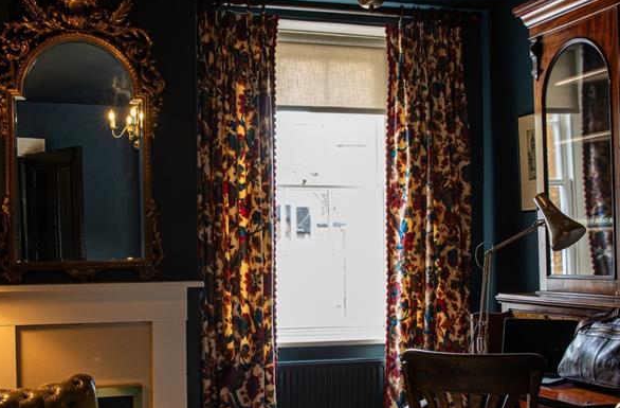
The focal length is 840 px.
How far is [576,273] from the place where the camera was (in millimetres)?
3796

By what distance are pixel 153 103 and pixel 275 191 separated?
83 centimetres

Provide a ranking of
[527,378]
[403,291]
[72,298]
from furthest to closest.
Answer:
[403,291] > [72,298] > [527,378]

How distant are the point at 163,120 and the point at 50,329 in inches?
46.5

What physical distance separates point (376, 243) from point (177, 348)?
1.51m

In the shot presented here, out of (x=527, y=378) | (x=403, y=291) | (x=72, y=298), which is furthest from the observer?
(x=403, y=291)

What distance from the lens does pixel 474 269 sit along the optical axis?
5.01 m

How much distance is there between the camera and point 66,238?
4.04 metres

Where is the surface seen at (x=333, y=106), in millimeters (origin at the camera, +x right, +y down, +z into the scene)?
(137, -562, 4920)

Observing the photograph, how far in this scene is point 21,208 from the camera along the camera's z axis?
13.1 feet

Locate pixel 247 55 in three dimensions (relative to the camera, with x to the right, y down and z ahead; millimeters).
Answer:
(-341, -795, 4568)

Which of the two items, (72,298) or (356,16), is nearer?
(72,298)

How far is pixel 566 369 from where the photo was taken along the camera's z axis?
335 centimetres

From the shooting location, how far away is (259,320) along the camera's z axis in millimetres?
4486

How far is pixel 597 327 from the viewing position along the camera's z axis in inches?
130

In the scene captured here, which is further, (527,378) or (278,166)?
(278,166)

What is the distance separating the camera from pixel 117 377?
408 centimetres

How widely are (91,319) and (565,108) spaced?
2.45 metres

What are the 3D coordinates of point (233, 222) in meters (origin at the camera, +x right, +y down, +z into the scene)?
(-0.41, 0.10, 4.47)

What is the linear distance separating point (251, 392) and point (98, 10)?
211 centimetres

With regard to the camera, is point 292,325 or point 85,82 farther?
point 292,325

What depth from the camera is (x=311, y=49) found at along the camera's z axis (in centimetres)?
490

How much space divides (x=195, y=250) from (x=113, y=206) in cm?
47
